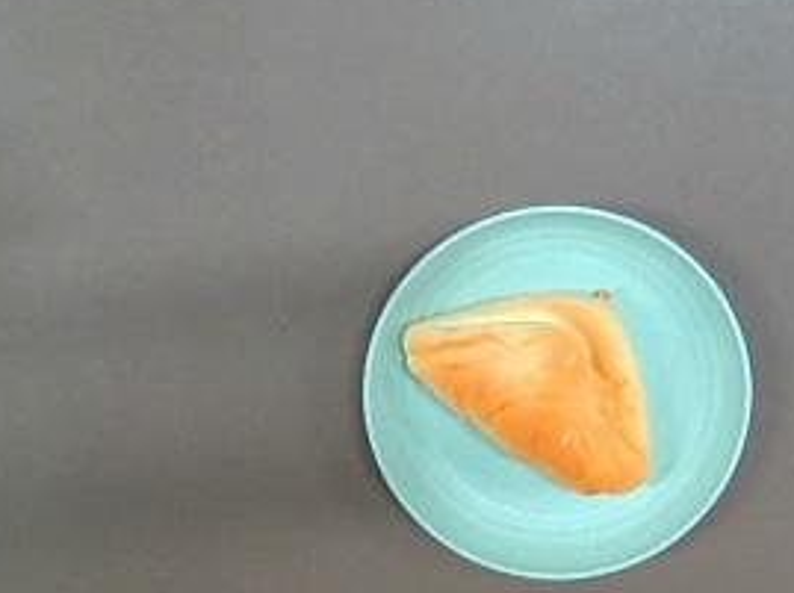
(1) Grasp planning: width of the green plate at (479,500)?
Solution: Around 8 inches.
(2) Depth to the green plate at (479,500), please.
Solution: Around 24 inches.
